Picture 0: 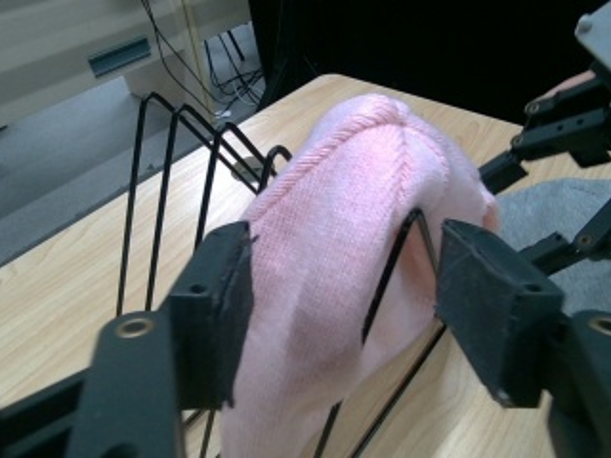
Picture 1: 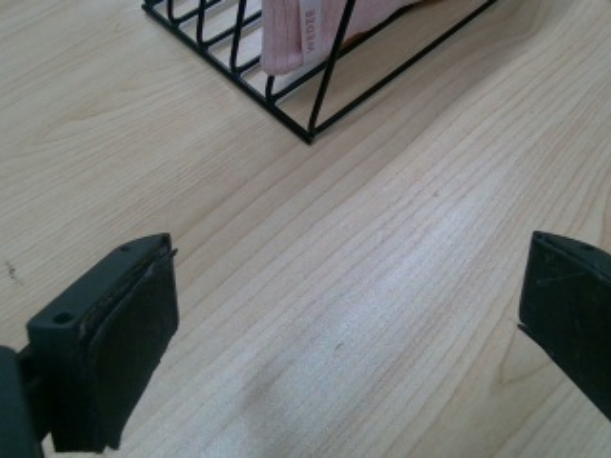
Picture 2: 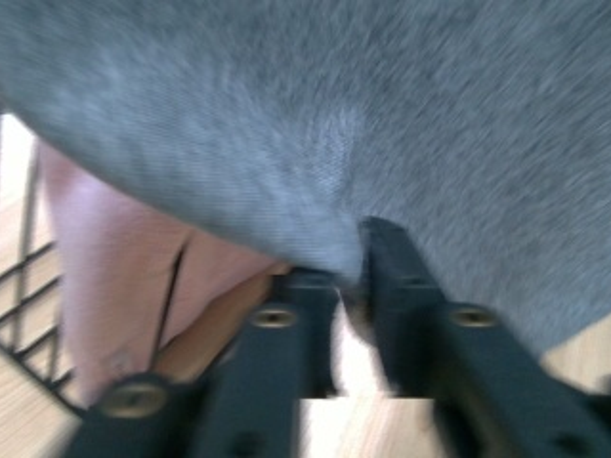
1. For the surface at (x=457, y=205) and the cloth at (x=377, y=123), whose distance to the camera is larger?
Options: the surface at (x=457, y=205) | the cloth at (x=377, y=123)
the surface at (x=457, y=205)
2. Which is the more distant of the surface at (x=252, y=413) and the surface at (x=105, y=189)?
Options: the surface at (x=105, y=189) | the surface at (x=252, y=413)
the surface at (x=105, y=189)
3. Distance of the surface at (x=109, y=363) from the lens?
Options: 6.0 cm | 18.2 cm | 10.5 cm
18.2 cm
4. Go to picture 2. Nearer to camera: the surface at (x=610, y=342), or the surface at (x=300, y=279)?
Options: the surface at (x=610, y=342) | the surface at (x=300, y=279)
the surface at (x=300, y=279)
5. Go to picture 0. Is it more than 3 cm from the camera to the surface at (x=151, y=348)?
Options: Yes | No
Yes
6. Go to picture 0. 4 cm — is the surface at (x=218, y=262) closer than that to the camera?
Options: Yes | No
No
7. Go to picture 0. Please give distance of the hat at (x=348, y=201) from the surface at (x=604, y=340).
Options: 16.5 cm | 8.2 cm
8.2 cm
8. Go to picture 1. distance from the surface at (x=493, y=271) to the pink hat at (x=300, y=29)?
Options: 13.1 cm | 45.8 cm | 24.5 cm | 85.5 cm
13.1 cm
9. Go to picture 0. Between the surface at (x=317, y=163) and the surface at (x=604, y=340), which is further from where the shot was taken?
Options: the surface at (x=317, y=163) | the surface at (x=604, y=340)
the surface at (x=317, y=163)
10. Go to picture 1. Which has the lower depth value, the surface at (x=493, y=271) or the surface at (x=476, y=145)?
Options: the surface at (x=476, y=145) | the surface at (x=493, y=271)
the surface at (x=493, y=271)
